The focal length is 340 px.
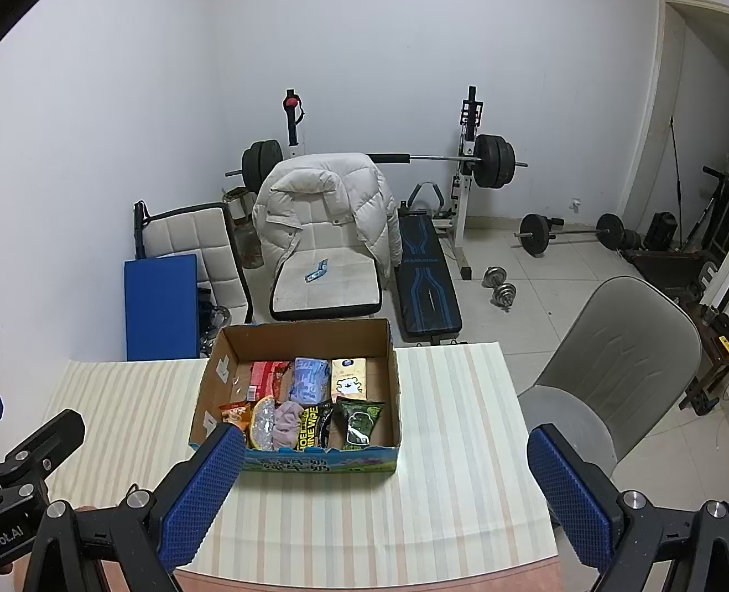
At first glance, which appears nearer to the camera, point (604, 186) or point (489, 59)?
point (489, 59)

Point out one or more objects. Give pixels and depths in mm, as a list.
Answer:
- striped cloth (459, 451): 558 mm
- grey chair (614, 368): 774 mm
- cardboard box (396, 390): 537 mm

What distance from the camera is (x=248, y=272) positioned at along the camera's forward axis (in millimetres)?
2193

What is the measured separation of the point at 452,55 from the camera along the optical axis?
5.384 ft

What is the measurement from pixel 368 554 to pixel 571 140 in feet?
8.610

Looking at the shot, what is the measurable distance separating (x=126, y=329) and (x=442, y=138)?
6.674 ft

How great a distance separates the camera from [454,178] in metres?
2.071

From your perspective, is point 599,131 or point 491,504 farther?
point 599,131

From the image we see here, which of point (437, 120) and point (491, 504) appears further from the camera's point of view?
point (437, 120)

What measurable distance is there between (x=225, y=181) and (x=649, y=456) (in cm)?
287.3

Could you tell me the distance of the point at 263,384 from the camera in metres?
0.637

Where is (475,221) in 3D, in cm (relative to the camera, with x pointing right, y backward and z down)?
(82.6, -243.4, -56.9)

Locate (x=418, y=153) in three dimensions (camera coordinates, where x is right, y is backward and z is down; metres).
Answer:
(0.343, -2.094, -0.942)

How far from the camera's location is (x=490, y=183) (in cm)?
178.9

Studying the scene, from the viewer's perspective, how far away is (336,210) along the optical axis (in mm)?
1481

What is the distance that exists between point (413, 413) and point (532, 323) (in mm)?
1402

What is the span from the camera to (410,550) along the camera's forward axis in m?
0.428

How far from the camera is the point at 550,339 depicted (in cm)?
164.6
